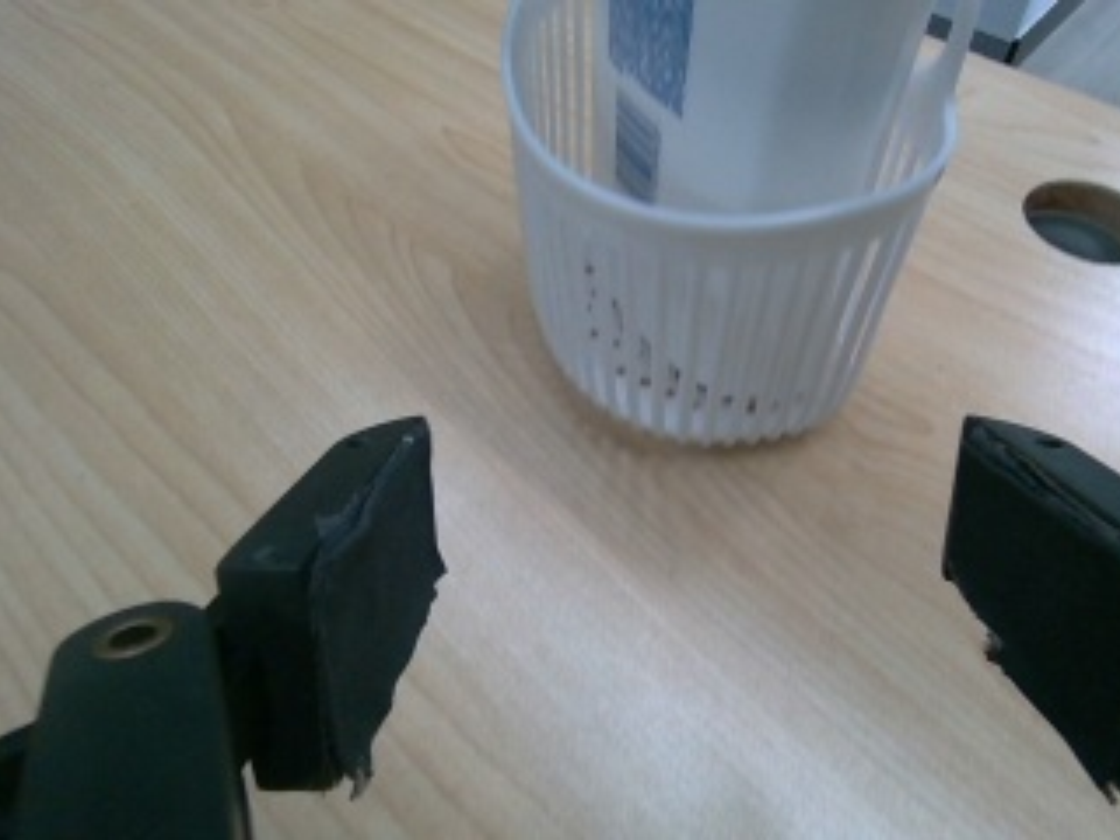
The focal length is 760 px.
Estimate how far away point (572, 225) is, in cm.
16.1
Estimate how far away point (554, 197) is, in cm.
15.9
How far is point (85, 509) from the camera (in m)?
0.21
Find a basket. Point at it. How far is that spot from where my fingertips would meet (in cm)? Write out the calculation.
Where the fingertips would meet: pixel (685, 463), depth ≈ 11.2 cm
Basket: pixel (726, 330), depth ≈ 17.1 cm
Ahead = object depth − fingertip depth = 17.1 − 11.2 = 5.9 cm
Right of the fingertips ≈ 1.4 cm
Down from the fingertips ≈ -2.6 cm
Total distance = √(ahead² + right² + down²) = √(5.9² + 1.4² + (-2.6)²) = 6.6 cm
